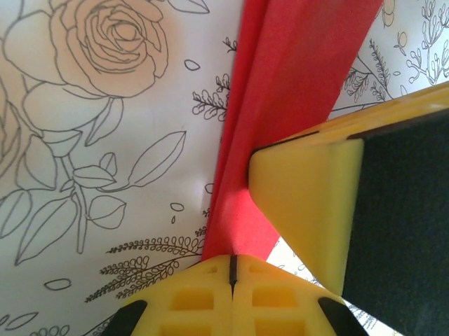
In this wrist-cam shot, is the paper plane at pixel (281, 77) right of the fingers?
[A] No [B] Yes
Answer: B
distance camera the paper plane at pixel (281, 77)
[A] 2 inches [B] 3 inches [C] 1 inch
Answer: B
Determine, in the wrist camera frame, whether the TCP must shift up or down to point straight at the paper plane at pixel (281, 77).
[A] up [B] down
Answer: A
